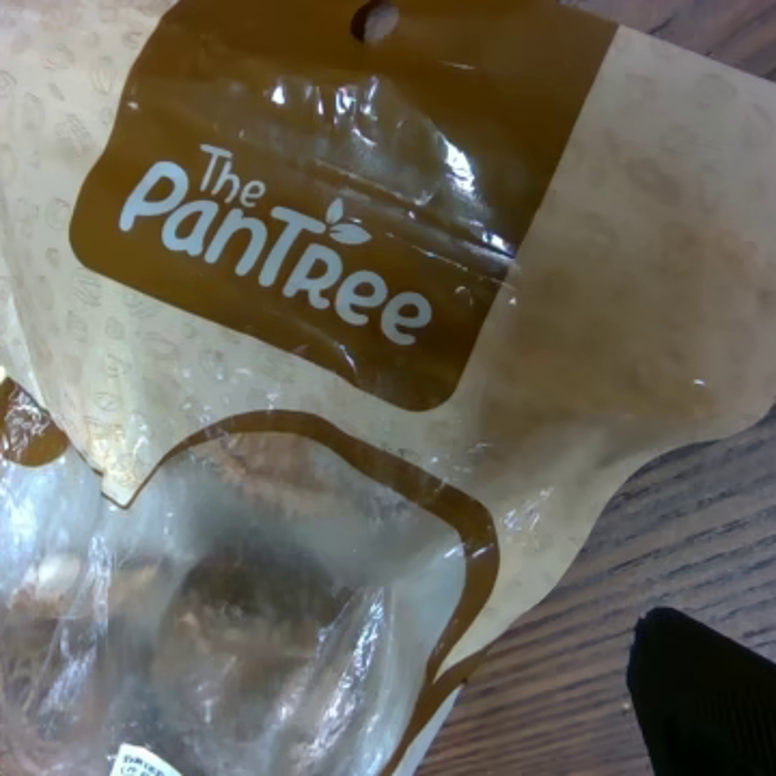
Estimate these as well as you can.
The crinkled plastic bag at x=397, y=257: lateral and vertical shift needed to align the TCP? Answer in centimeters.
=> Right by 1.4 centimetres and up by 4.4 centimetres
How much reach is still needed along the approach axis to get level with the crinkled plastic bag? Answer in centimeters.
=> 3.4 centimetres
